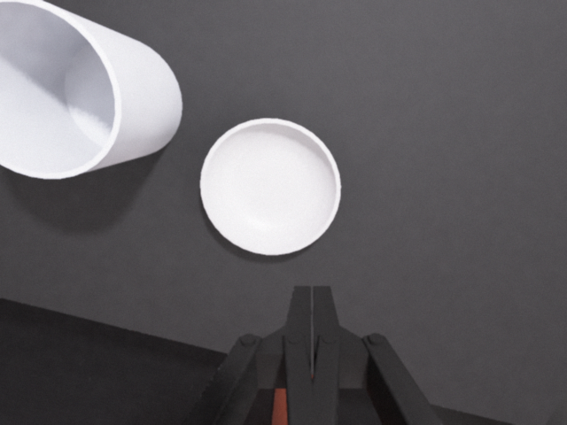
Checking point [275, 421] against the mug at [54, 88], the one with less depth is the mug at [54, 88].
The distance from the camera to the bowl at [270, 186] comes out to 28.6 cm.
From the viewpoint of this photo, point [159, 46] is 26.3 cm away.
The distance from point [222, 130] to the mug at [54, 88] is 12.3 cm.
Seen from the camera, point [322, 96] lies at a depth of 26.6 cm.
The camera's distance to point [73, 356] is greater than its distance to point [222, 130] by 36.8 cm.
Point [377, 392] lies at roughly 9.6 cm from the camera.
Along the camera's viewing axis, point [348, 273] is 31.1 cm out.
